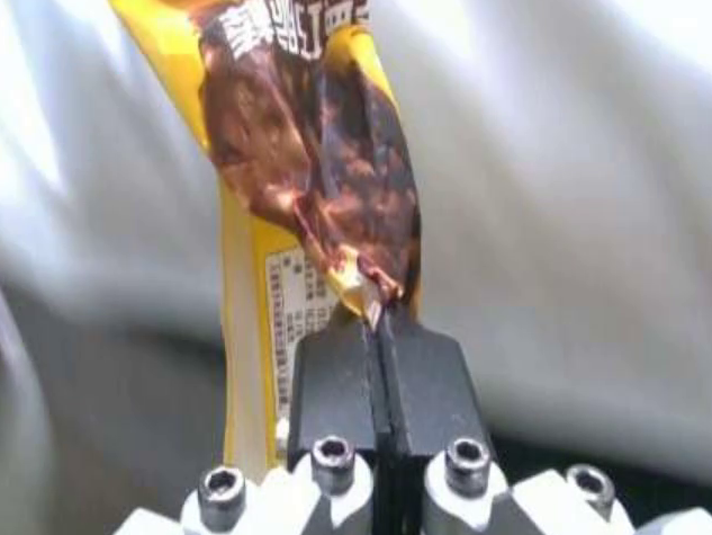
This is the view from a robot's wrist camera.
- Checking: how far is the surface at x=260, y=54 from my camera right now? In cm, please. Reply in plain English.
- The surface at x=260, y=54 is at a depth of 13.2 cm.
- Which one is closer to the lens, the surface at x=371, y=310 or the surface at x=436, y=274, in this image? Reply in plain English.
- Depth-wise, of the surface at x=371, y=310 and the surface at x=436, y=274, the nearer is the surface at x=371, y=310.
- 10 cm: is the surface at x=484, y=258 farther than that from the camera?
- Yep
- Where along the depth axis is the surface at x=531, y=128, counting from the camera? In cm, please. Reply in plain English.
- The depth of the surface at x=531, y=128 is 21.7 cm.
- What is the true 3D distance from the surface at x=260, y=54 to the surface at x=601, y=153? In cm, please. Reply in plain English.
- A straight line from the surface at x=260, y=54 to the surface at x=601, y=153 would be 13.6 cm long.
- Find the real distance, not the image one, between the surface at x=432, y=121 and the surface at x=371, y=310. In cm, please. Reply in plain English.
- Between the surface at x=432, y=121 and the surface at x=371, y=310, the distance is 11.5 cm.
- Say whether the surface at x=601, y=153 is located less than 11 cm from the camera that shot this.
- Nope
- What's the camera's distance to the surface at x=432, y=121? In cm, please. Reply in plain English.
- The distance between the lens and the surface at x=432, y=121 is 23.1 cm.
